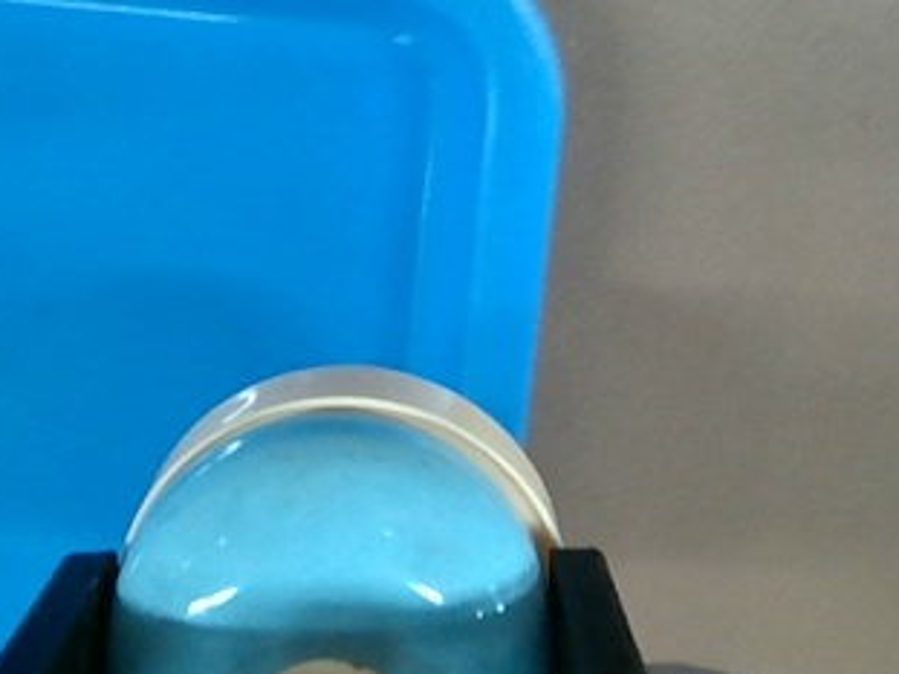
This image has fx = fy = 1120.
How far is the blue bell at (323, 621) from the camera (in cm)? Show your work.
Real size ≈ 5.3 cm
Opposite edges: (114, 617), (550, 626)
Size in pixels = √((550 − 114)² + (626 − 617)²) = 436 px
Distance from the camera = focal length × real size / size in pixels = 1120 × 5.3 / 436 = 13.6 cm
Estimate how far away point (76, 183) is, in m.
0.241
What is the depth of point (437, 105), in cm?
23.1
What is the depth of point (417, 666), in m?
0.124
